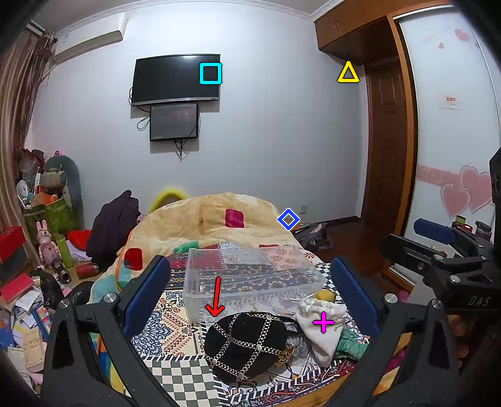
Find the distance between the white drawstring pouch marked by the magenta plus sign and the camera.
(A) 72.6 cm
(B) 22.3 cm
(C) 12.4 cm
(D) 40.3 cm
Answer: (B)
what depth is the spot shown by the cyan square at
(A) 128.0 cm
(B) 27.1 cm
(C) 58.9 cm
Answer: (A)
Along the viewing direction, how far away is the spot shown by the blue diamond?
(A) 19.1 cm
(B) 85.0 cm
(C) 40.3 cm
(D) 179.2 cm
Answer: (D)
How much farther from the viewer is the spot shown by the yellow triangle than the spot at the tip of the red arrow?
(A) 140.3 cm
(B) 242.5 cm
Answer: (A)
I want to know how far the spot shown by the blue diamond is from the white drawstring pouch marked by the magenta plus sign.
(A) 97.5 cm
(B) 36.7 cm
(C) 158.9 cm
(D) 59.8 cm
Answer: (C)
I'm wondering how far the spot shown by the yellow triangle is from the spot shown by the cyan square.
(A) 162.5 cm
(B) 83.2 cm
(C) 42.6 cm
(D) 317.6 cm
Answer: (A)
